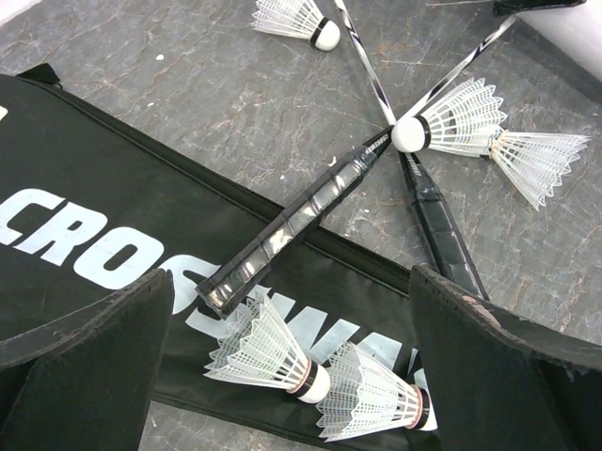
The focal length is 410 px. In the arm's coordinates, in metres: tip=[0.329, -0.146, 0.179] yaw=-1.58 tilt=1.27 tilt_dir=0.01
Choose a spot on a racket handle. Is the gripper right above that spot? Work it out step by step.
Racket handle: at (226, 287)
Going straight down, the gripper lands at: (304, 334)
Offset right in the picture ~ -0.050 m
Offset up in the picture ~ 0.027 m
Picture right, in the arm's axes = (cos(yaw), sin(yaw)) = (cos(-1.58), sin(-1.58)) = (-0.009, -1.000)
Picture up, in the arm's axes = (-sin(yaw), cos(yaw)) = (1.000, -0.009)
Move = offset right * picture right + offset up * picture up = -0.050 * (-0.009, -1.000) + 0.027 * (1.000, -0.009) = (0.027, 0.050) m
Goal = tip + move = (0.329, -0.146) + (0.027, 0.050) = (0.356, -0.096) m
Length of the move = sqrt(0.027**2 + 0.050**2) = 0.057 m
Lined up (within 0.02 m)? 0.057 >= 0.02, so no
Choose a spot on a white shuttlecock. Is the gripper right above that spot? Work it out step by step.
White shuttlecock: at (293, 25)
Going straight down, the gripper lands at: (304, 334)
Offset right in the picture ~ -0.006 m
Offset up in the picture ~ 0.274 m
Picture right, in the arm's axes = (cos(yaw), sin(yaw)) = (cos(-1.58), sin(-1.58)) = (-0.009, -1.000)
Picture up, in the arm's axes = (-sin(yaw), cos(yaw)) = (1.000, -0.009)
Move = offset right * picture right + offset up * picture up = -0.006 * (-0.009, -1.000) + 0.274 * (1.000, -0.009) = (0.274, 0.004) m
Goal = tip + move = (0.329, -0.146) + (0.274, 0.004) = (0.603, -0.142) m
Length of the move = sqrt(0.274**2 + 0.004**2) = 0.274 m
Lined up (within 0.02 m)? 0.274 >= 0.02, so no
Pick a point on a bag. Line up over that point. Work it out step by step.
Bag: at (46, 202)
Going straight down, the gripper lands at: (304, 334)
Offset right in the picture ~ -0.197 m
Offset up in the picture ~ 0.096 m
Picture right, in the arm's axes = (cos(yaw), sin(yaw)) = (cos(-1.58), sin(-1.58)) = (-0.009, -1.000)
Picture up, in the arm's axes = (-sin(yaw), cos(yaw)) = (1.000, -0.009)
Move = offset right * picture right + offset up * picture up = -0.197 * (-0.009, -1.000) + 0.096 * (1.000, -0.009) = (0.098, 0.196) m
Goal = tip + move = (0.329, -0.146) + (0.098, 0.196) = (0.427, 0.050) m
Length of the move = sqrt(0.098**2 + 0.196**2) = 0.219 m
Lined up before the move (within 0.02 m)? 0.219 >= 0.02, so no
